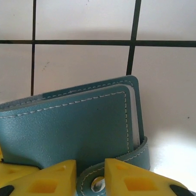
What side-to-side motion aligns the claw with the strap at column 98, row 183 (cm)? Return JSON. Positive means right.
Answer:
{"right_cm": 0.4}
